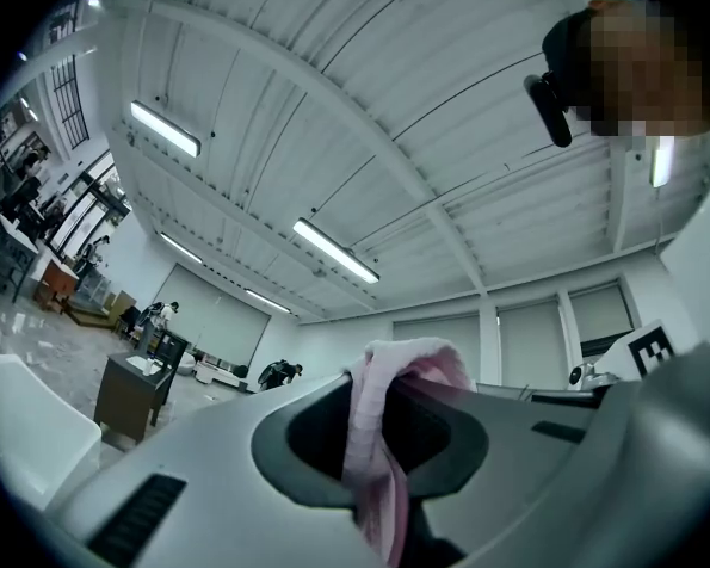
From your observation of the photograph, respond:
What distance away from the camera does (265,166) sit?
161.1 cm

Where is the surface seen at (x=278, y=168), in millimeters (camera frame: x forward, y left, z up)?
(1614, 800, 1186)

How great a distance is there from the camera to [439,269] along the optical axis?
2260 mm

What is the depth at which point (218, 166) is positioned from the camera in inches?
65.77

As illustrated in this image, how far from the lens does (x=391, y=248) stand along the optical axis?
2.207m

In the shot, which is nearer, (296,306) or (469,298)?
(469,298)

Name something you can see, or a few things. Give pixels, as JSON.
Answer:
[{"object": "pink cloth", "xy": [380, 452]}]

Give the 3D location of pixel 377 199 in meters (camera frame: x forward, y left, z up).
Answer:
(1.670, -0.218, 0.830)

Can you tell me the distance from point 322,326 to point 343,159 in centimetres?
431.6

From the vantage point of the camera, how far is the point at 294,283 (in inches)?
152.56

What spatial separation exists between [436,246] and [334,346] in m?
3.247

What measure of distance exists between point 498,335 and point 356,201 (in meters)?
2.335

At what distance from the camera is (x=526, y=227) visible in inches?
52.52

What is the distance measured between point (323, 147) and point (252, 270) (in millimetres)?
3401

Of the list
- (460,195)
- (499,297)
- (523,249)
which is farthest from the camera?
(499,297)

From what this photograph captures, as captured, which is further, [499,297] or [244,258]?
[244,258]

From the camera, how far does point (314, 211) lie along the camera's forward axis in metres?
1.990

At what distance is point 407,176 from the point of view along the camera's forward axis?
1215 mm
